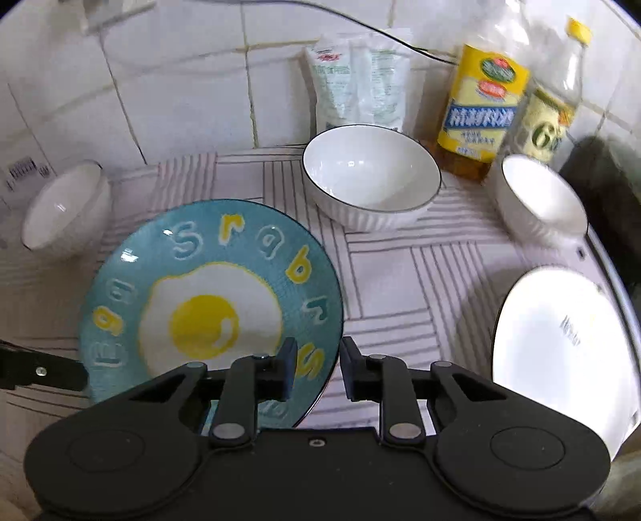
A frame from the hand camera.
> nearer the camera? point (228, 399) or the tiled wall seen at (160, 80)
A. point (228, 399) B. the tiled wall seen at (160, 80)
A.
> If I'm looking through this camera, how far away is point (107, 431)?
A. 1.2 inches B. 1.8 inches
B.
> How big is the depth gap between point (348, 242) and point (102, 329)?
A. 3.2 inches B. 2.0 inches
A.
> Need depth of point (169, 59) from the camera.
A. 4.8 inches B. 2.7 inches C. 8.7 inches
C.
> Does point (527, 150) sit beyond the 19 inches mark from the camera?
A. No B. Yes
A.
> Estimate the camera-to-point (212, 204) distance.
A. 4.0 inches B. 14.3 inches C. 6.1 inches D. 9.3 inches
D.
